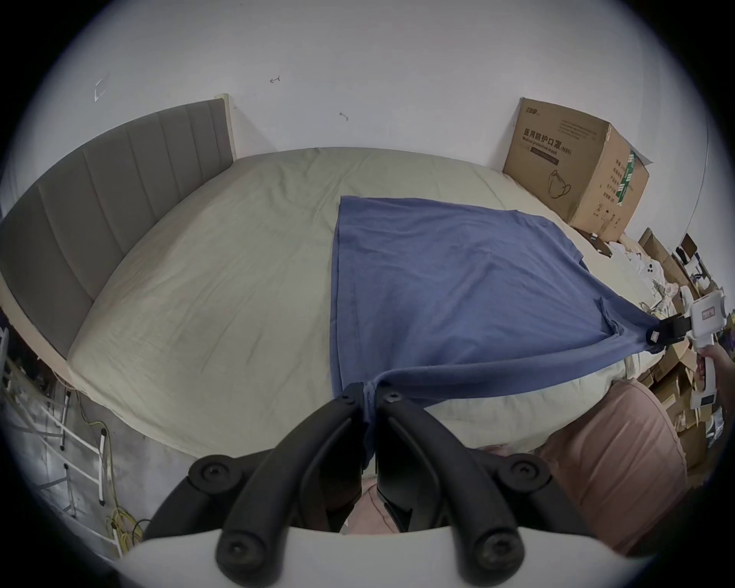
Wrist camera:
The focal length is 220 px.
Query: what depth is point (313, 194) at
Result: That's 48.9 cm.
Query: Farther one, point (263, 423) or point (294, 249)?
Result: It's point (294, 249).
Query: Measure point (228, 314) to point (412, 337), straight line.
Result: Looks like 23.6 cm.
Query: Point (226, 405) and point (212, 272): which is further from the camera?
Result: My answer is point (212, 272).
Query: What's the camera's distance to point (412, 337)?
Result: Its depth is about 24.0 cm.
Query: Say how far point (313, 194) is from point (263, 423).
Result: My estimate is 49.1 cm.
